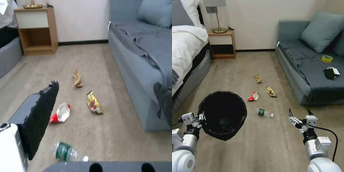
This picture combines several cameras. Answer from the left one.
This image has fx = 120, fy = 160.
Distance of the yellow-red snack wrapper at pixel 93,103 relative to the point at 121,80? Straight line: 14.8 inches.
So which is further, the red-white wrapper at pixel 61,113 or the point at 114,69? The point at 114,69 is the more distant one.
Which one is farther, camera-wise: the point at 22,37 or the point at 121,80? My answer is the point at 22,37.
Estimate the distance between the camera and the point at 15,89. Maybe 42.4 inches.
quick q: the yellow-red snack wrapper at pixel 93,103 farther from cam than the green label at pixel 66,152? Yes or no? Yes.
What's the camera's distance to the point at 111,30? Approximately 53.8 inches.
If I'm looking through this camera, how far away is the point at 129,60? About 31.2 inches.
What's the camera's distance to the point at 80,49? That's 69.1 inches.
